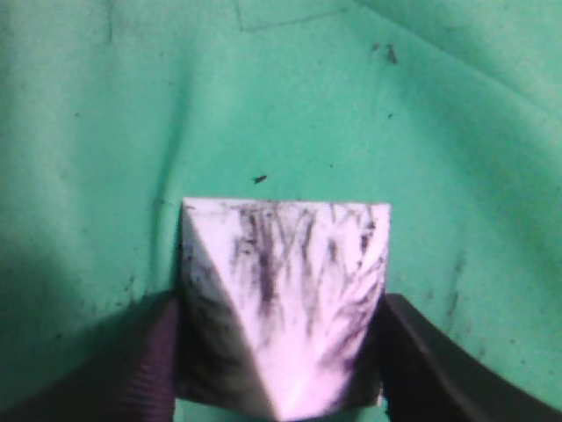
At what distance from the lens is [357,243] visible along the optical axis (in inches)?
4.35

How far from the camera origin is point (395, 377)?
0.10 metres

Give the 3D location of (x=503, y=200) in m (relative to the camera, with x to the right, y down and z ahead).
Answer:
(0.063, 0.001, 0.124)

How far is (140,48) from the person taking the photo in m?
0.12

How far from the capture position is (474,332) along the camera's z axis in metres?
0.12

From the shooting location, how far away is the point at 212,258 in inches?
4.19

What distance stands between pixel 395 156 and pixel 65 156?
9.0cm

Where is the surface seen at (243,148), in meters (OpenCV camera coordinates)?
(-0.011, -0.013, 0.119)

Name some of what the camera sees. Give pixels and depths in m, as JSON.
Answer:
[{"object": "pyramid", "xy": [291, 282], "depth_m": 0.105}]

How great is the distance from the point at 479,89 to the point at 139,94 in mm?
94

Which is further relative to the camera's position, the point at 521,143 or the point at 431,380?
the point at 521,143

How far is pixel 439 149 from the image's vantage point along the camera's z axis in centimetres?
12.4

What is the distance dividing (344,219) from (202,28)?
0.06 meters

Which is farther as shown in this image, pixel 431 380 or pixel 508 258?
pixel 508 258

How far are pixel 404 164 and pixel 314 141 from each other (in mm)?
27

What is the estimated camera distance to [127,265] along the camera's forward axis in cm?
11.8

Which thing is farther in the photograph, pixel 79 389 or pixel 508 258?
pixel 508 258

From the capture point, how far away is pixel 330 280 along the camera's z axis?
0.350 feet
